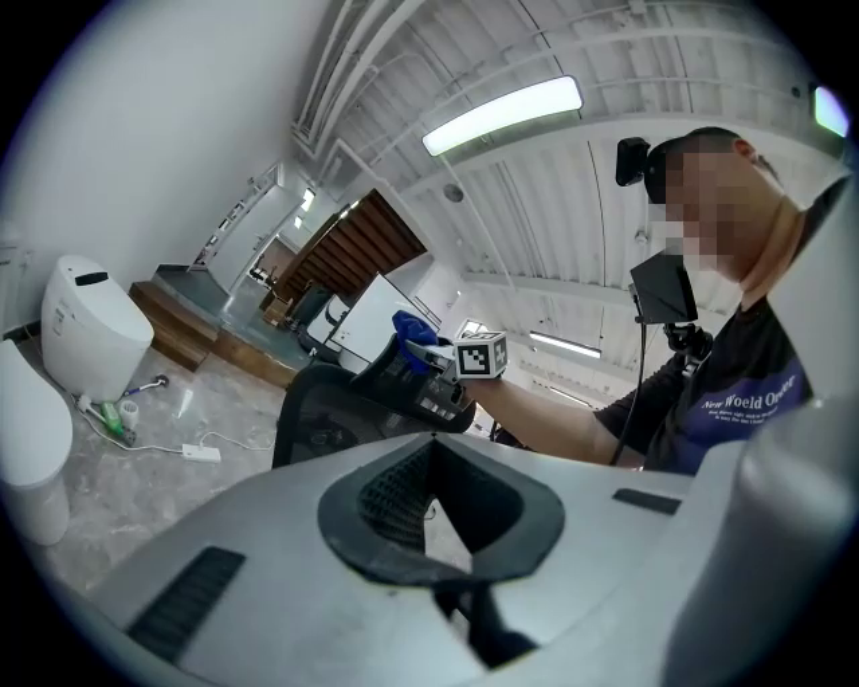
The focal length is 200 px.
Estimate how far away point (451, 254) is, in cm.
303.2
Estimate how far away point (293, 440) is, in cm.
33.5
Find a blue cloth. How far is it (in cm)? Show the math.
Position in the image: (410, 328)
Edge pixels: (400, 348), (433, 331)
Size in the image = sqrt((433 - 400)**2 + (348 - 331)**2) = 37 px
Real size ~ 7.7 cm
Depth = focal length * real size / size in the image = 200 * 7.7 / 37 = 41.6 cm
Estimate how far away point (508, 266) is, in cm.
269.5
